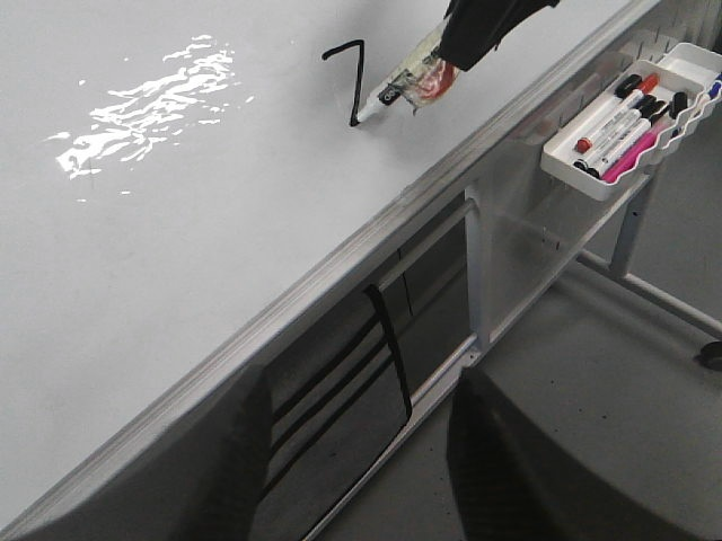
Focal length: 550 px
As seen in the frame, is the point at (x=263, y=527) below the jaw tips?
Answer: yes
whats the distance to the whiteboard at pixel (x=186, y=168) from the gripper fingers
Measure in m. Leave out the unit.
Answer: 0.242
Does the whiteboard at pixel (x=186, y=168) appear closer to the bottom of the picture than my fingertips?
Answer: no
